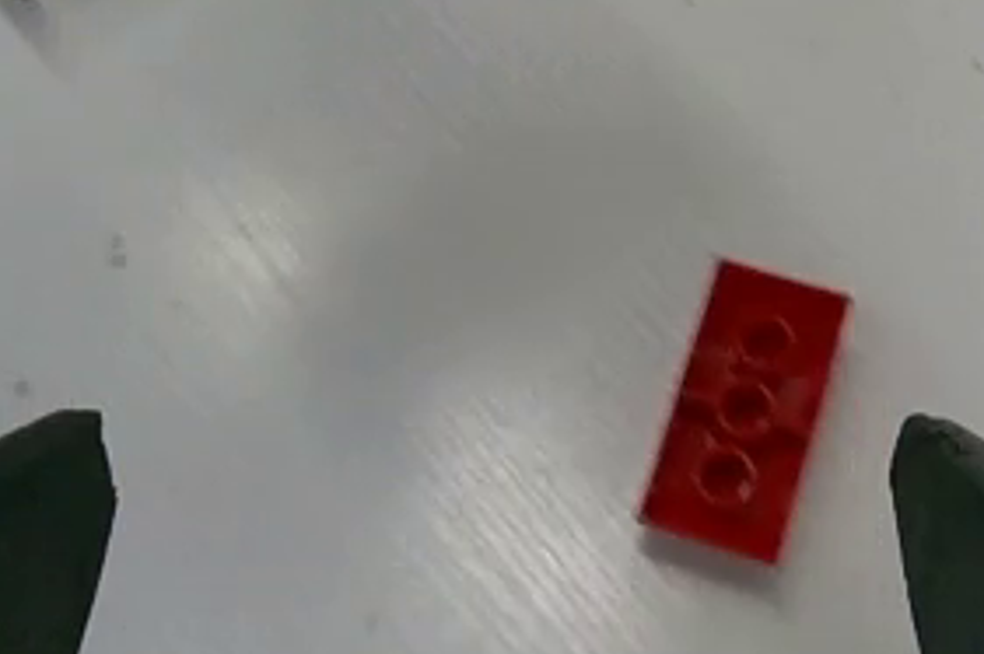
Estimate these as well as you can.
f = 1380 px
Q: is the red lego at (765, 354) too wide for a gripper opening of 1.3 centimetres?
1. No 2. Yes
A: 2
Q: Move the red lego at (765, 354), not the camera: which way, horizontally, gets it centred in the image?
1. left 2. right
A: 1
